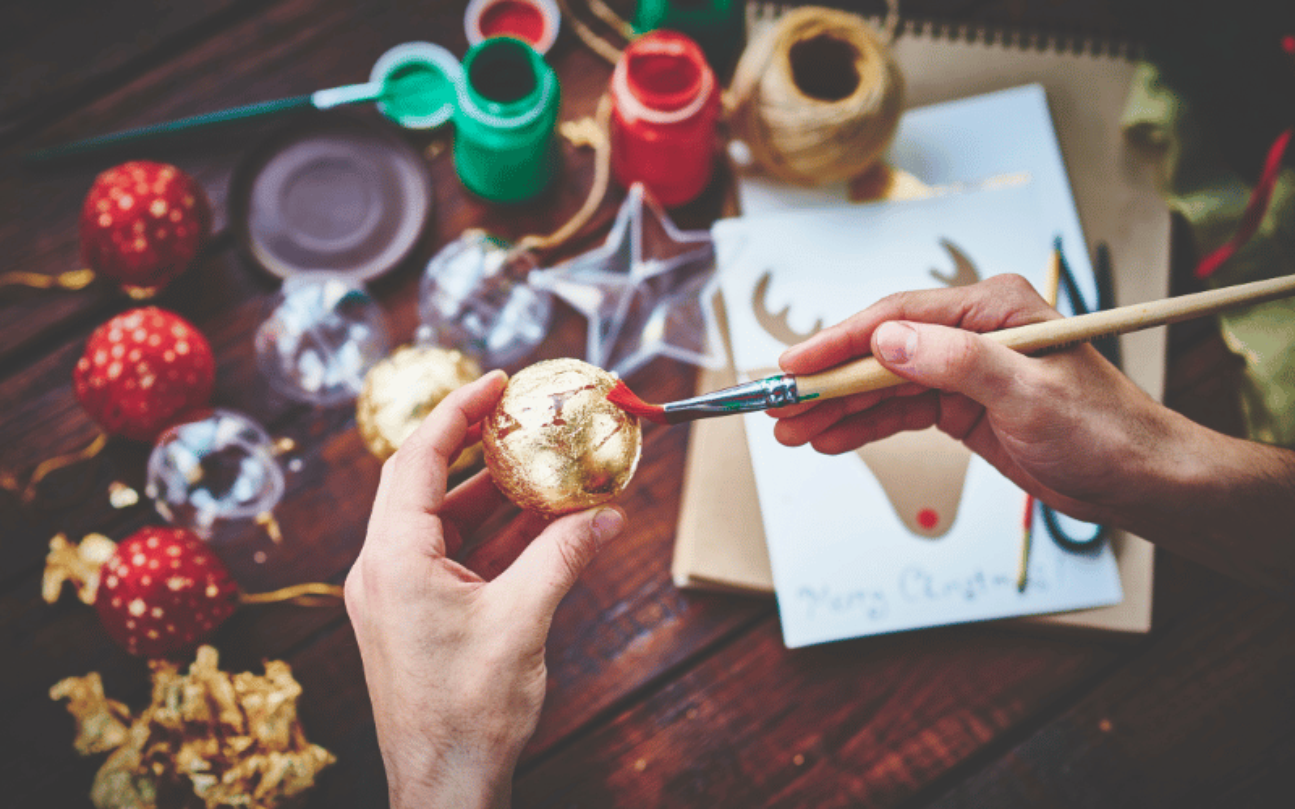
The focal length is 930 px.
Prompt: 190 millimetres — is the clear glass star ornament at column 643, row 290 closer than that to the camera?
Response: No

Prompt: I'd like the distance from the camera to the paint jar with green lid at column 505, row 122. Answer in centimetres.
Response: Approximately 35.4 centimetres

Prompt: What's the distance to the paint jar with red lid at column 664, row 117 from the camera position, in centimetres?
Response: Approximately 36.5 centimetres

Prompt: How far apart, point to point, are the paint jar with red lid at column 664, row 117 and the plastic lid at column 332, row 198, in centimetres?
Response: Approximately 14.8 centimetres

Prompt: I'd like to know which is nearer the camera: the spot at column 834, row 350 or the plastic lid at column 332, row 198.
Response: The spot at column 834, row 350

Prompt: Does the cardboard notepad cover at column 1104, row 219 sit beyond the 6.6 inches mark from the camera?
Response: Yes

